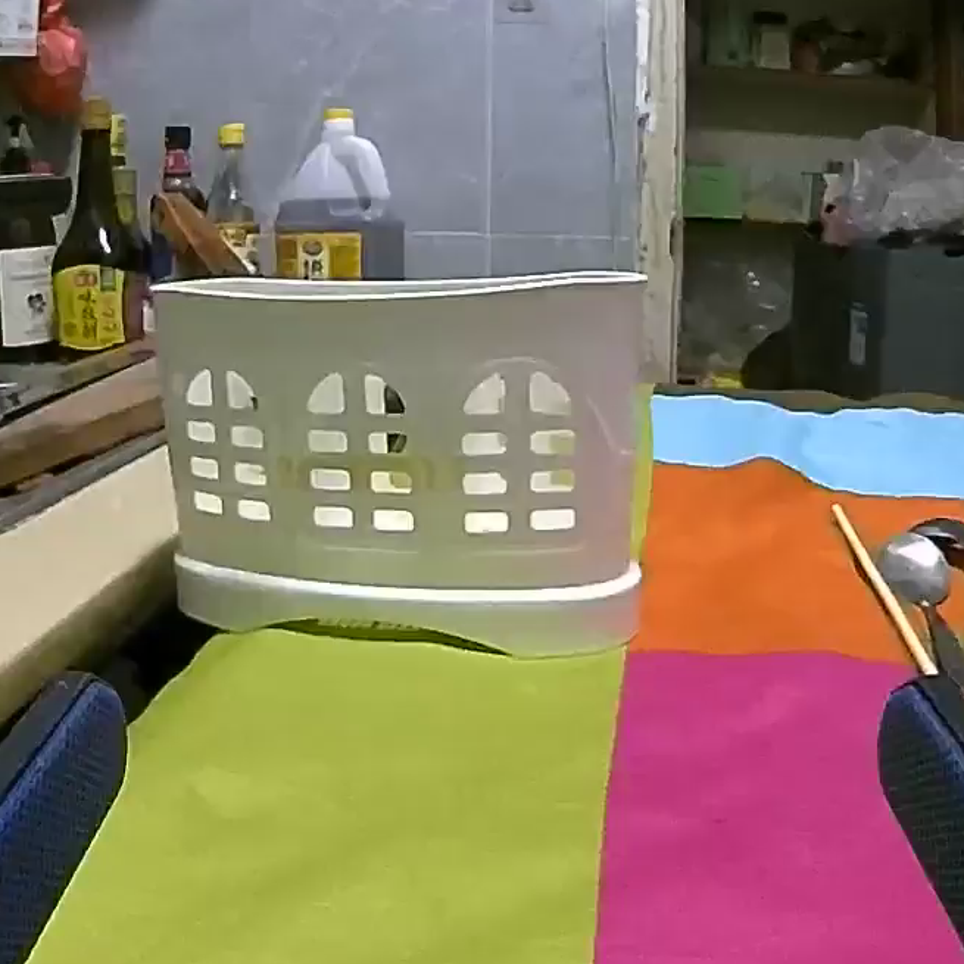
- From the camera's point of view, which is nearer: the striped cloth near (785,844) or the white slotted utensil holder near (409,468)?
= striped cloth
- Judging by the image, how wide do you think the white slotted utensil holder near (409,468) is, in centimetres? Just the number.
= 11.9
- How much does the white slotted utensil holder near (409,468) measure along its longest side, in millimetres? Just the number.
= 177
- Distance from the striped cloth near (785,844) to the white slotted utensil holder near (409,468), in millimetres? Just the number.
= 169
